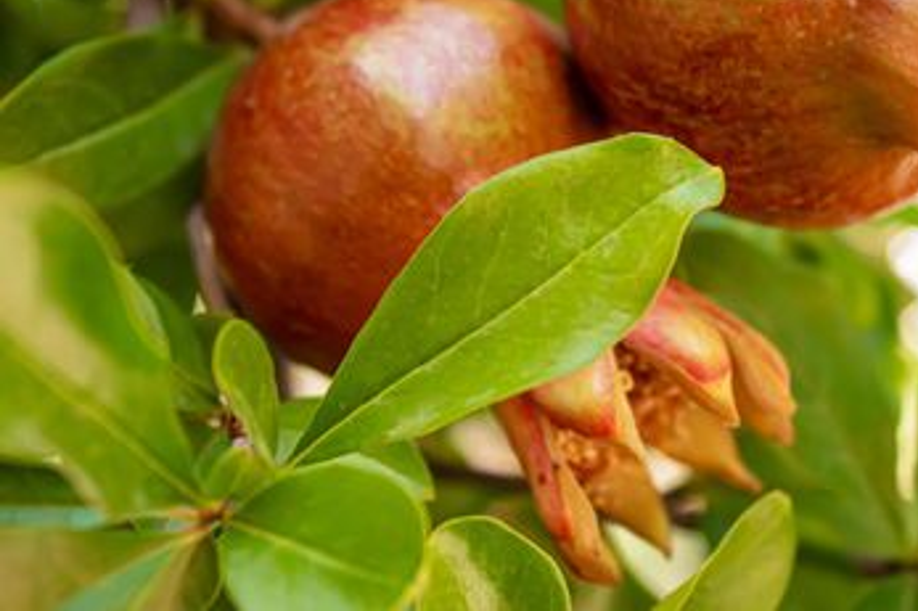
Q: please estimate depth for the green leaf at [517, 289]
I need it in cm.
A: 32.7 centimeters.
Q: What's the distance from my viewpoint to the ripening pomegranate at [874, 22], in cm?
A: 35.3 centimeters.
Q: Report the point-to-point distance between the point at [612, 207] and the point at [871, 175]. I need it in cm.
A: 5.7 centimeters.
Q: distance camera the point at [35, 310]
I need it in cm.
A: 28.5 centimeters.
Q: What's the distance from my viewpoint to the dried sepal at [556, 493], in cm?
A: 35.3 centimeters.
